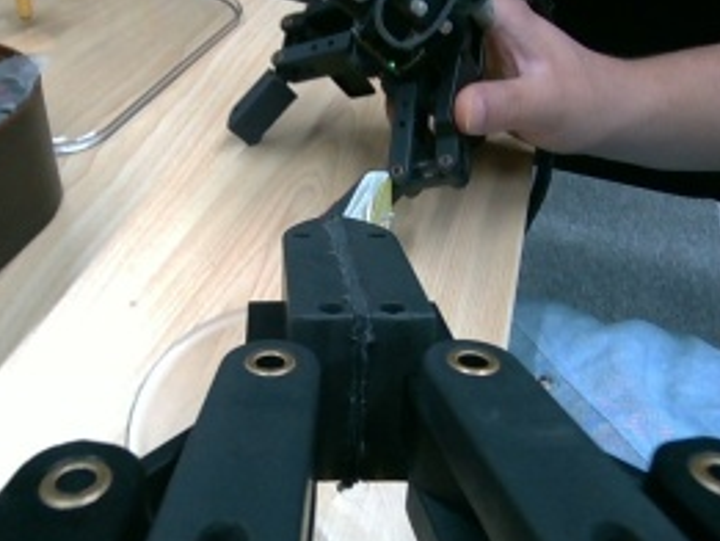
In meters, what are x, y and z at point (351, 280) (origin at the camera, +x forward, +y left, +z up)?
(0.102, 0.002, -0.002)

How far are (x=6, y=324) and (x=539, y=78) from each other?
0.261m

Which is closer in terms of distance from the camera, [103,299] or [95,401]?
[95,401]

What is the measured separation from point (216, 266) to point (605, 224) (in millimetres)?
1315

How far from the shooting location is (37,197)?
25.8 cm

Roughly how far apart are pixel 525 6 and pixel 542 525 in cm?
29.9

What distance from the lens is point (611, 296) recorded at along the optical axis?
1263 millimetres

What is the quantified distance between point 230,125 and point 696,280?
1284mm

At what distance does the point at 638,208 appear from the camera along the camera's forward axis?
1.496m

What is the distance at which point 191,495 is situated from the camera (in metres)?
0.055

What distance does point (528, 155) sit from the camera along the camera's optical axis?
0.394 metres

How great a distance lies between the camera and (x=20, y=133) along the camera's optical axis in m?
0.234

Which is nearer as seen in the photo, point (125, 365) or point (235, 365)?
point (235, 365)

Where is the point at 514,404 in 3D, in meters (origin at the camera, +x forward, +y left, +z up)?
(0.073, -0.018, -0.016)

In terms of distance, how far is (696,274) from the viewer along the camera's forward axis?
1.363m

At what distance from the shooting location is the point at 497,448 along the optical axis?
0.212 ft

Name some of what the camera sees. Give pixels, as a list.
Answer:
- clear round dish (188, 382)
- small yellowish packet (373, 200)

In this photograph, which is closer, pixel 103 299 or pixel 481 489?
pixel 481 489
